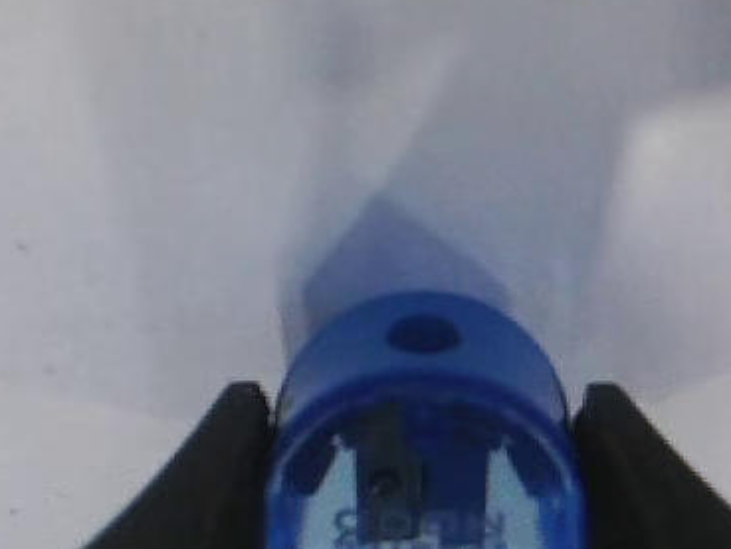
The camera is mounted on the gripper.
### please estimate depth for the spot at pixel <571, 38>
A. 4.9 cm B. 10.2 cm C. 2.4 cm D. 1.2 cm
B

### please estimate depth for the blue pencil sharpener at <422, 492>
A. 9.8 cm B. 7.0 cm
A

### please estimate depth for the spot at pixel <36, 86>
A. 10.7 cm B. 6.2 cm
A

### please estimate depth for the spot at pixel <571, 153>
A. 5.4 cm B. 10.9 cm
B

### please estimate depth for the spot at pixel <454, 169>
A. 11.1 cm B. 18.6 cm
A

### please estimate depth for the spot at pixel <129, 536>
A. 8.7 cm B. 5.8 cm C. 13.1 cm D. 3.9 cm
A

